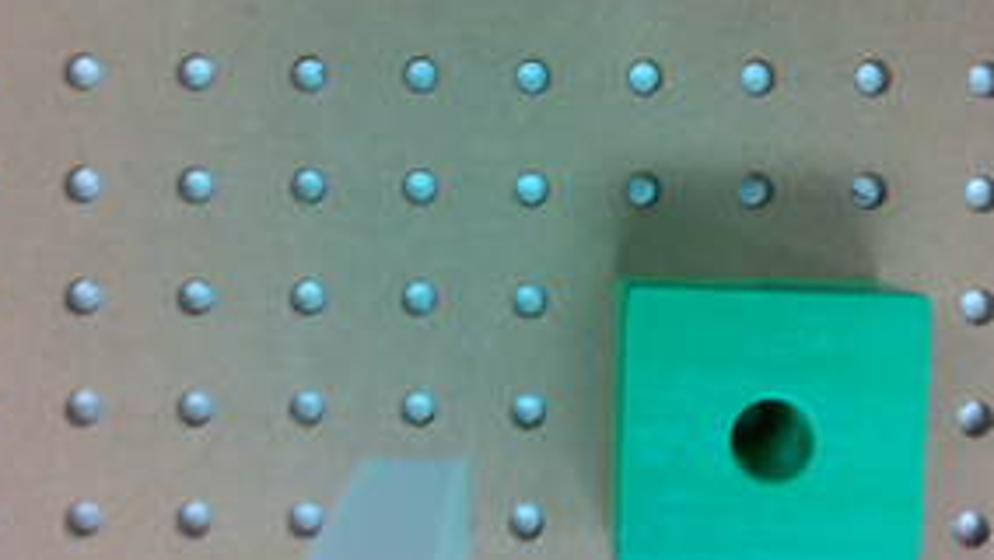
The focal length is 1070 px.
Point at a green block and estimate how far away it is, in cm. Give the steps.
Location: (771, 414)
Edge pixels: (619, 431), (923, 441)
Apparent size = √((923 - 619)² + (441 - 431)²) = 304 px
Real size ≈ 6.0 cm
Distance from the camera = focal length × real size / apparent size = 1070 × 6.0 / 304 = 21.1 cm
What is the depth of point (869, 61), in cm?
24.2
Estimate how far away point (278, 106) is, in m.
0.24
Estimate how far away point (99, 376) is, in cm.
24.4
